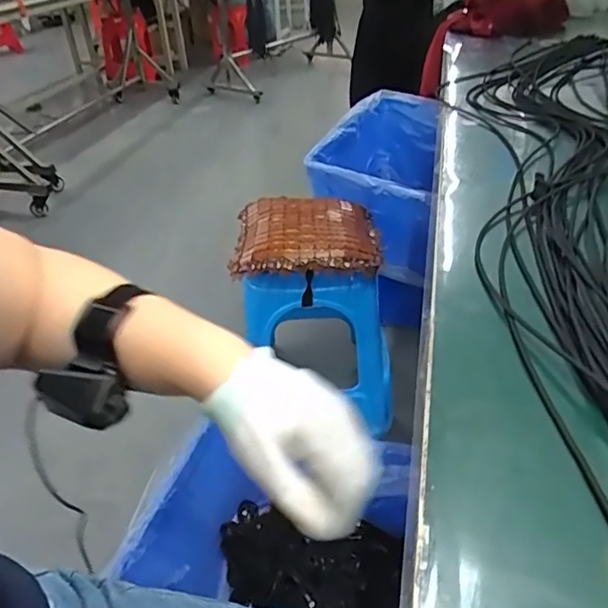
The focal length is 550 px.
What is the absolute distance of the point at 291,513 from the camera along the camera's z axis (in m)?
0.31

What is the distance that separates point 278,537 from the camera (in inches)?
40.83

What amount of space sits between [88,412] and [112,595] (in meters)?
0.20

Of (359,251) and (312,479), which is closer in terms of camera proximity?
(312,479)

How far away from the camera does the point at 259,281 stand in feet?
3.45

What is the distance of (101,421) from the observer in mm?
353

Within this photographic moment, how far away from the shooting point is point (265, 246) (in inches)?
41.15

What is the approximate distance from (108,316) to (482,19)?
1215 millimetres

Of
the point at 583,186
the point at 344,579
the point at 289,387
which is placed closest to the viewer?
the point at 289,387

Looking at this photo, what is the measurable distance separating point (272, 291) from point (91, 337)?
69.6cm

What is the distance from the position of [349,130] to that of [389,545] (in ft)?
3.01

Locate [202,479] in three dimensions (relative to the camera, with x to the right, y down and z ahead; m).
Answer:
(-0.186, 0.322, 1.007)

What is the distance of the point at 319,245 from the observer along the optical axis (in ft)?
3.45

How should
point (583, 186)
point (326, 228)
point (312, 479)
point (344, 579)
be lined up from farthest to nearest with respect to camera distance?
1. point (326, 228)
2. point (344, 579)
3. point (583, 186)
4. point (312, 479)

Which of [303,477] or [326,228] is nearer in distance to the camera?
[303,477]

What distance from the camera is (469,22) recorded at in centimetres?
130.8

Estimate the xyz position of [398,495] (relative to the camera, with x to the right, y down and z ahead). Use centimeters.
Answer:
(17.1, 34.8, 99.7)

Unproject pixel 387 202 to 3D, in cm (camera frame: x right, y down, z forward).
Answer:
(18.5, -22.5, 121.6)

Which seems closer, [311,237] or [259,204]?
[311,237]

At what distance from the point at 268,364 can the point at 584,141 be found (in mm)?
626

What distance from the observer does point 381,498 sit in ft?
3.34

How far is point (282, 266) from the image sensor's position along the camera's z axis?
1.03 metres

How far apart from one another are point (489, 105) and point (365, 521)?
0.80 meters
